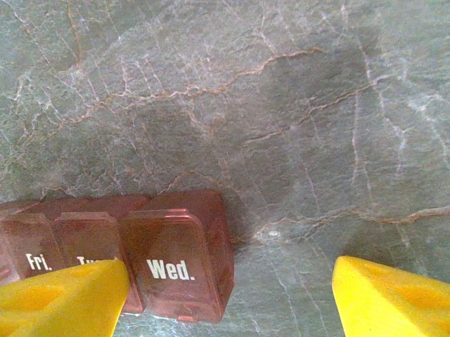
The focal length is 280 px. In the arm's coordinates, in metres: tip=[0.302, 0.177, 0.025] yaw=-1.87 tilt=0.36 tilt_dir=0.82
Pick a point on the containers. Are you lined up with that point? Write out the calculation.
Containers: pixel (176, 263)
Going straight down, the gripper lands at: (228, 269)
Offset right in the image ≈ -0.014 m
Offset up in the image ≈ 0.005 m
Image right, in the arm's axes = (cos(yaw), sin(yaw)) = (cos(-1.87), sin(-1.87)) = (-0.295, -0.956)
Image up, in the arm's axes = (-sin(yaw), cos(yaw)) = (0.956, -0.295)
Move = offset right × image right + offset up × image up = -0.014 × (-0.295, -0.956) + 0.005 × (0.956, -0.295) = (0.009, 0.012) m
Target = tip + move = (0.302, 0.177) + (0.009, 0.012) = (0.311, 0.189) m
Length of the move = √(0.009² + 0.012²) = 0.015 m
Lined up (within 0.02 m)? 0.015 < 0.02, so yes
